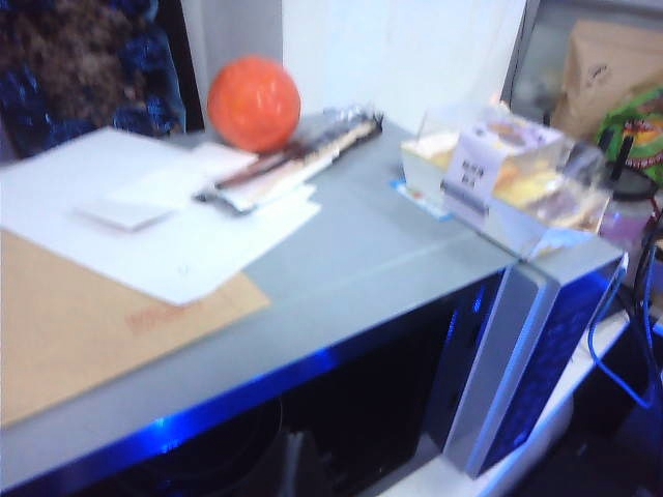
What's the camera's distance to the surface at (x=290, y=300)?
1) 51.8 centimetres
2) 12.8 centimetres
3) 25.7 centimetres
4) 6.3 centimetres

3

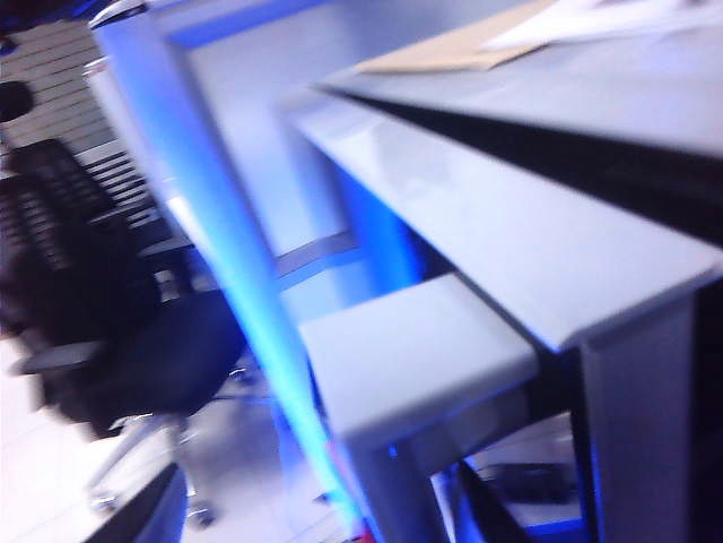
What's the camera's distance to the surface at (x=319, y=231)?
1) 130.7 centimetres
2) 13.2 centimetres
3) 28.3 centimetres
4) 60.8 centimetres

4

